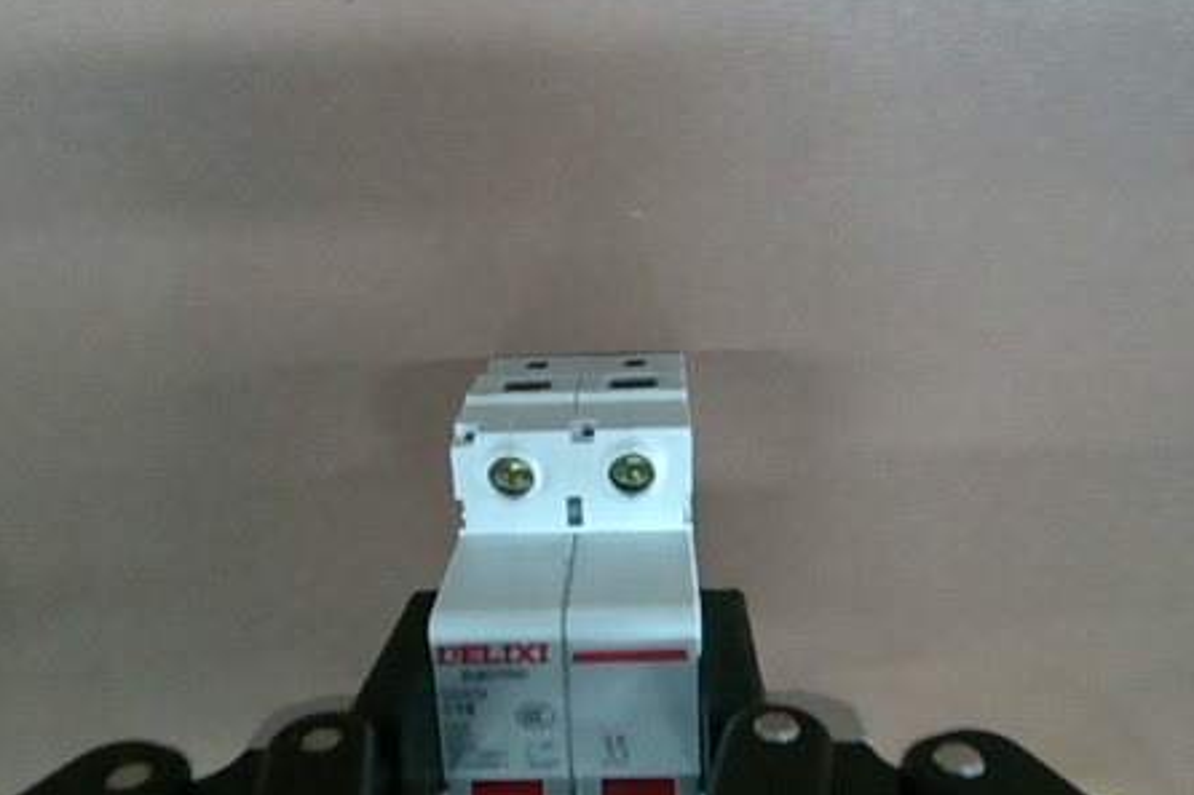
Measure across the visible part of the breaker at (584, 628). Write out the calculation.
Physical span ≈ 3.6 cm
Endpoints: (429, 631), (699, 626)
Apparent span = √((699 - 429)² + (631 - 626)²) = 270 px
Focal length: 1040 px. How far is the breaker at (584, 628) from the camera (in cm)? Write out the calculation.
Distance from the camera = focal length · physical span / apparent span = 1040 · 3.6 / 270 = 13.9 cm
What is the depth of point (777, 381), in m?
0.19
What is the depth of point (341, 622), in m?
0.20
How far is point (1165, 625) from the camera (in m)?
0.20
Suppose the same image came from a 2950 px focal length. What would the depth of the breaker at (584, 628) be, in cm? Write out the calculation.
Distance from the camera = focal length · physical span / apparent span = 2950 · 3.6 / 270 = 39.3 cm
